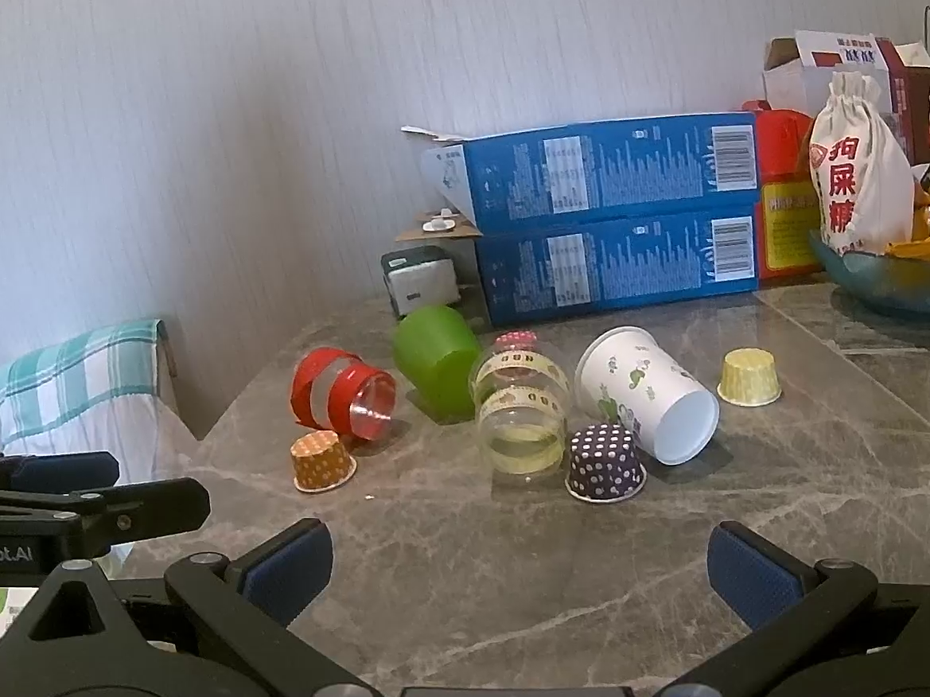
<question>From the camera's view, to catch the paper cup @ column 632, row 383 before it topples sideways into the green cup @ column 433, row 347, put the support on its right or left side?</question>
<answer>Left</answer>
<question>Tapping the paper cup @ column 632, row 383 on its right edge sends it which way, away from the centre or toward the centre of the image?</question>
<answer>Toward the centre</answer>
